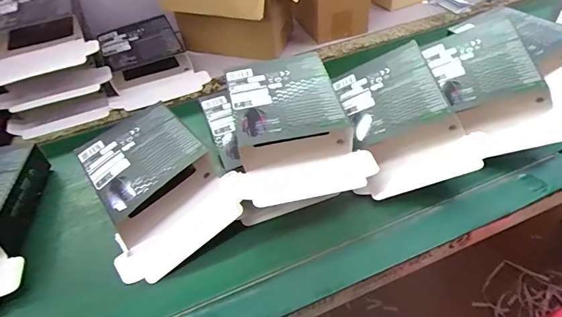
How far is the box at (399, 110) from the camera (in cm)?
61.0
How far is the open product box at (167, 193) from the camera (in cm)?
56.0
